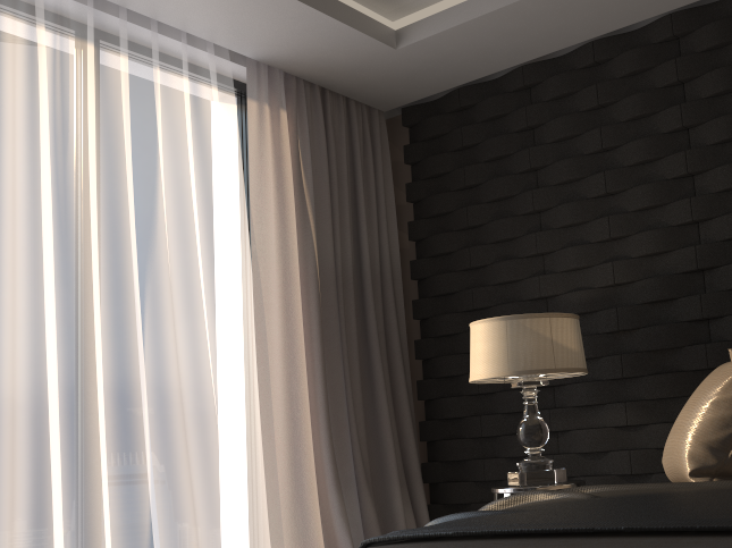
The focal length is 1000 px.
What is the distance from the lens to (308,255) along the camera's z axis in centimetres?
455

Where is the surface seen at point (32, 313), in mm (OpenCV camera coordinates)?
(-1074, 129, 3529)

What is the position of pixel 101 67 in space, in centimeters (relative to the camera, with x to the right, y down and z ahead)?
(-96, -77, 393)

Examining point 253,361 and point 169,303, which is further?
point 253,361

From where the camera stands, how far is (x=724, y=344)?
12.3 ft

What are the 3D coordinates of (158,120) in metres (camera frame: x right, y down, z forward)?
(-0.78, -0.59, 4.05)

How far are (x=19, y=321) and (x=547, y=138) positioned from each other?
7.52 ft

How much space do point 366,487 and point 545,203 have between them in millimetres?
1500

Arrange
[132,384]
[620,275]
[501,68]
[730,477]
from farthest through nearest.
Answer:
1. [501,68]
2. [620,275]
3. [132,384]
4. [730,477]

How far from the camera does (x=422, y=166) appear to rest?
5.04m

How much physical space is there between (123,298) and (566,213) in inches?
72.9

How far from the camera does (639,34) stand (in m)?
4.17

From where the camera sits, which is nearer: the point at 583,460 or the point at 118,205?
the point at 118,205

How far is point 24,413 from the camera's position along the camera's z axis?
348 centimetres

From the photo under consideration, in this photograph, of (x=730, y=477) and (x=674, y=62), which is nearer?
(x=730, y=477)

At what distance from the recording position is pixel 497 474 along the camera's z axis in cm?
453

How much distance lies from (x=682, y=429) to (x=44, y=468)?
2.05 m

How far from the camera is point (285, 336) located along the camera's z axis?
4.43 m

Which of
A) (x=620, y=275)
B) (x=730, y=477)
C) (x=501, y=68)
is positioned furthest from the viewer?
(x=501, y=68)

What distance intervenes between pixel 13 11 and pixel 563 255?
230 centimetres

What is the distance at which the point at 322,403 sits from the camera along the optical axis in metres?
4.41

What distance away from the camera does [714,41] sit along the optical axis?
386 cm

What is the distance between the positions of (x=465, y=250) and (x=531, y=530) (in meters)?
2.84
